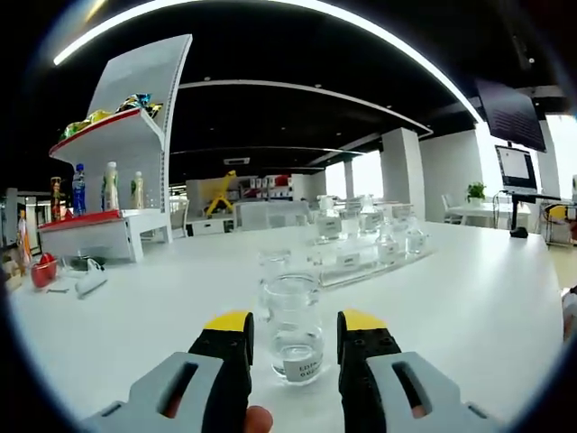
Q1. Determine the distance from the surface at (x=407, y=170) to the surface at (x=324, y=331). Answer in a sentence.
A1. It's about 457.7 centimetres.

Q2. I want to know how far the surface at (x=315, y=363) is from the surface at (x=258, y=345). Tell me briefly.
A2. Approximately 8.1 centimetres.

Q3. which is nearer, the surface at (x=412, y=137) or the surface at (x=315, y=363)
Answer in a sentence.
A3. The surface at (x=315, y=363) is closest.

Q4. Let me check the distance from the surface at (x=278, y=204) to the surface at (x=412, y=137). Tell me briefly.
A4. Around 448.2 centimetres, point to point.

Q5. Estimate depth: the surface at (x=407, y=170). Answer in a sentence.
A5. The camera is 376.2 centimetres from the surface at (x=407, y=170).

Q6. Please tell me the depth of the surface at (x=258, y=345) as seen from the camera. Answer in a sentence.
A6. The depth is 17.0 centimetres.

Q7. nearer the camera? the surface at (x=278, y=204) or the surface at (x=324, y=331)
Answer in a sentence.
A7. The surface at (x=324, y=331) is closer to the camera.

